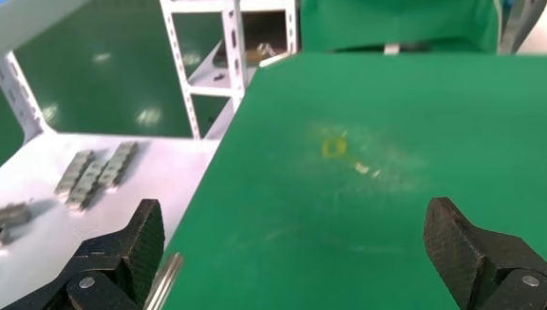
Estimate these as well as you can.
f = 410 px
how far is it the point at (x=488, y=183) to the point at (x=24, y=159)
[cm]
~75.5 cm
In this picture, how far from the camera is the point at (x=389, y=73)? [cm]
~70.8 cm
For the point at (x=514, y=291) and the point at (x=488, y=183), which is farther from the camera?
The point at (x=488, y=183)
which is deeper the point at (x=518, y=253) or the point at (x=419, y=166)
The point at (x=419, y=166)
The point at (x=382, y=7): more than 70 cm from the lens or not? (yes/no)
Yes
